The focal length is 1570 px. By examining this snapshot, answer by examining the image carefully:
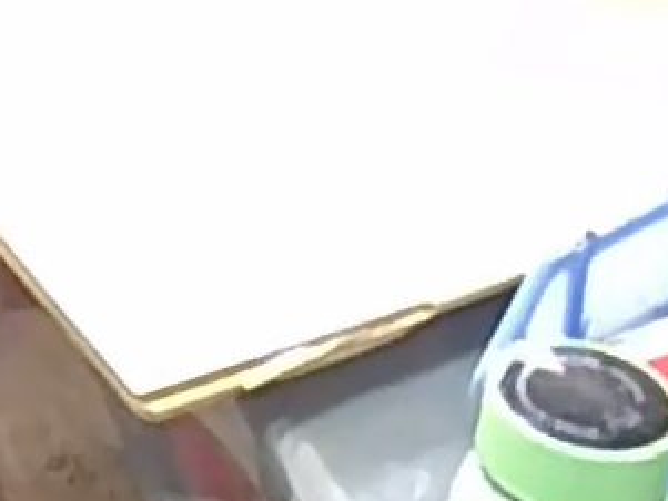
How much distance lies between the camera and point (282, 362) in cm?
68.8

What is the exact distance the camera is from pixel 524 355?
54.2cm

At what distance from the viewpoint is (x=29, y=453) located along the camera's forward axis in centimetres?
175.4

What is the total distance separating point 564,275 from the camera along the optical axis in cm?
68.7

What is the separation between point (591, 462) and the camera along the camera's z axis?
510 millimetres

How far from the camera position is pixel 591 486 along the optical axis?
51.4cm

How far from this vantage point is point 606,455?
508 mm

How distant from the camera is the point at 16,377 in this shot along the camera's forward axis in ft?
6.301
